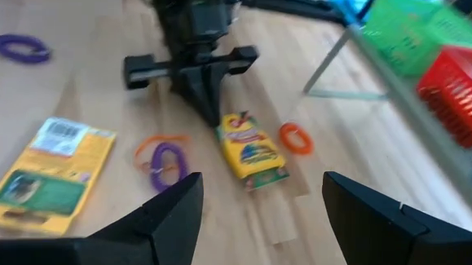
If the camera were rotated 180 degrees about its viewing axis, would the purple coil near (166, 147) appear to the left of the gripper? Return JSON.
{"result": "no"}
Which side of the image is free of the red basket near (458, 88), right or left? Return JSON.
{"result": "left"}
